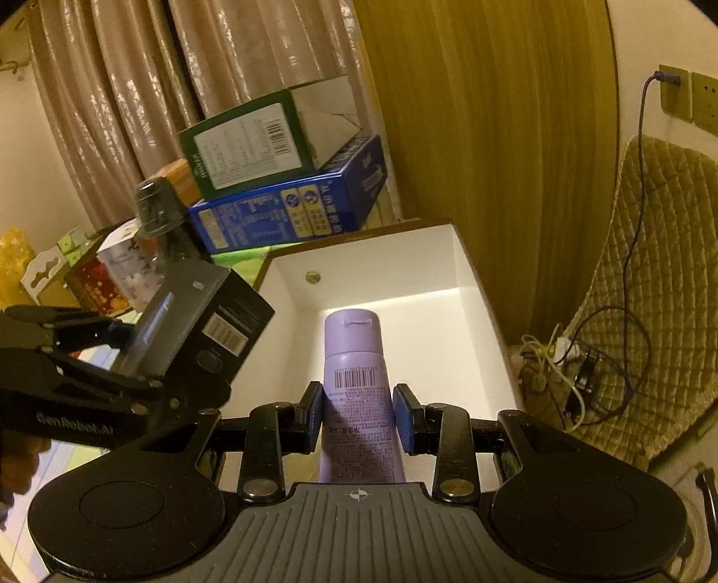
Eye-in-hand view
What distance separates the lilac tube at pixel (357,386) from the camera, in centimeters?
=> Estimated at 13.3 cm.
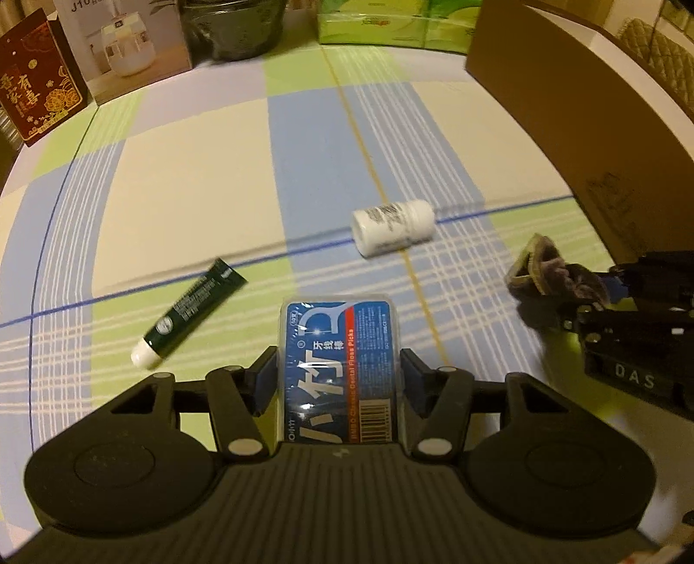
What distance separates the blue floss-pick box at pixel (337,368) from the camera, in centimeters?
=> Estimated at 13.2 cm.
